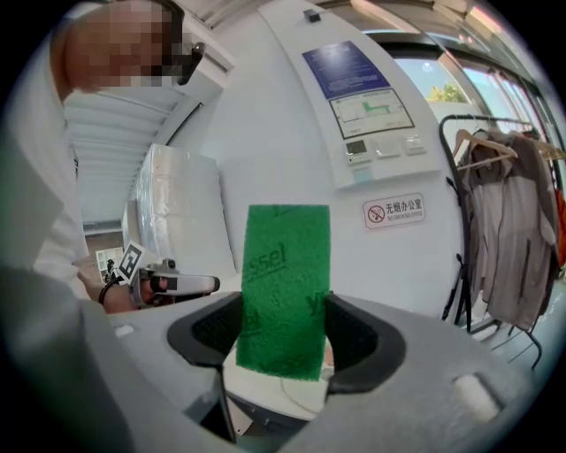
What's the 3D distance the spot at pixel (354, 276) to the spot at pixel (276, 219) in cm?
approximately 54.4cm
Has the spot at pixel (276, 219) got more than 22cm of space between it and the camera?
no
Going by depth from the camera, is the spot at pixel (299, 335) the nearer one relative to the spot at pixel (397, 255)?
yes
